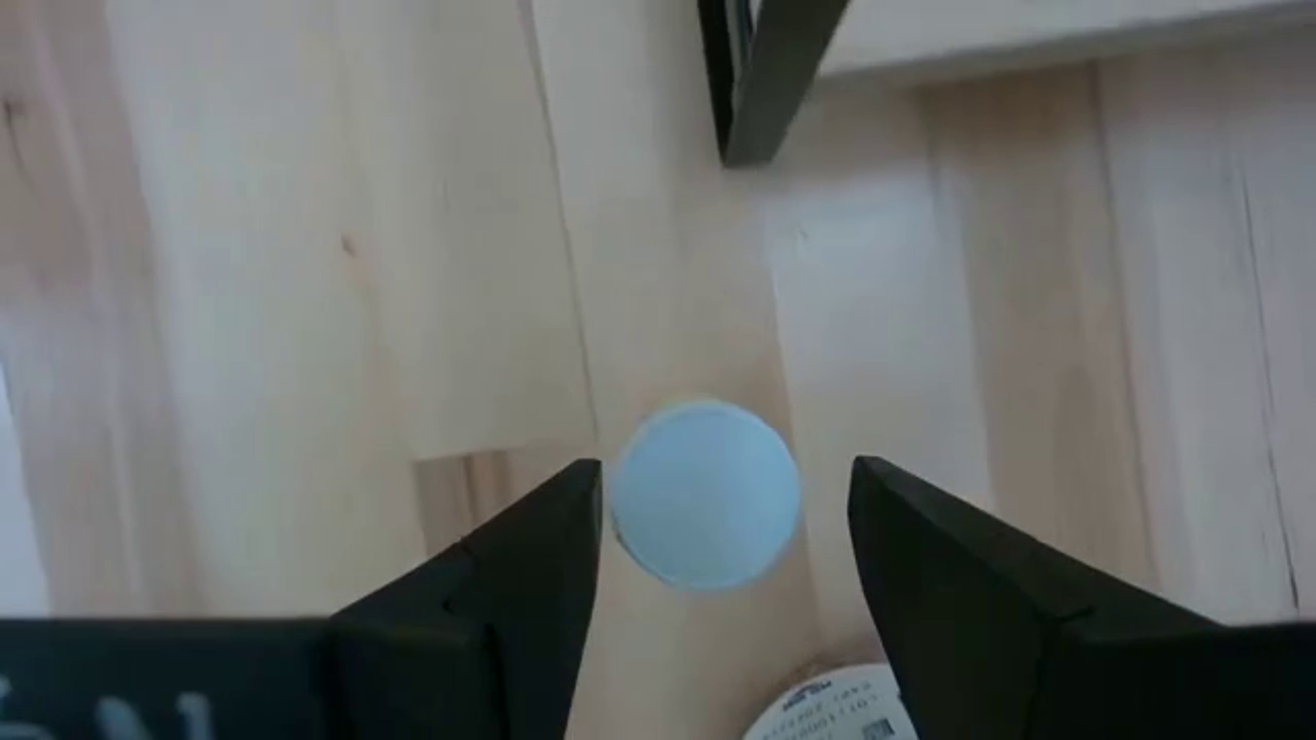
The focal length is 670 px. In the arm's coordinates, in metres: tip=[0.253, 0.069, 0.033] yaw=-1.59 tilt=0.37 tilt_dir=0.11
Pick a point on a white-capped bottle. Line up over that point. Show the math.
White-capped bottle: pixel (704, 494)
Going straight down, the gripper lands at: (732, 485)
Offset right in the picture ≈ -0.005 m
Offset up in the picture ≈ 0.002 m
Picture right, in the arm's axes = (cos(yaw), sin(yaw)) = (cos(-1.59), sin(-1.59)) = (-0.019, -1.000)
Picture up, in the arm's axes = (-sin(yaw), cos(yaw)) = (1.000, -0.019)
Move = offset right * picture right + offset up * picture up = -0.005 * (-0.019, -1.000) + 0.002 * (1.000, -0.019) = (0.002, 0.005) m
Goal = tip + move = (0.253, 0.069) + (0.002, 0.005) = (0.255, 0.074) m
Length of the move = sqrt(0.002^2 + 0.005^2) = 0.005 m
Lined up before moving (within 0.02 m)? 0.005 < 0.02, so yes
